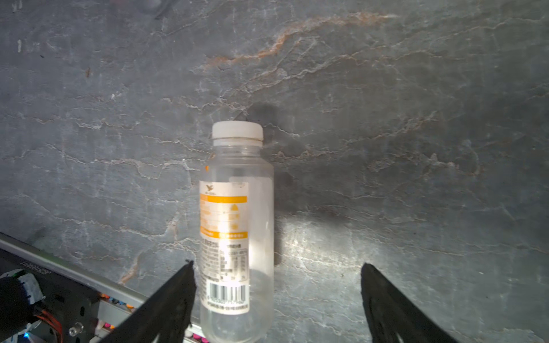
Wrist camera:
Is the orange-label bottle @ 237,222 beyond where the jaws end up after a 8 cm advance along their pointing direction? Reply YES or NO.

NO

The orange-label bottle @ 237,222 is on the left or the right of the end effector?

left

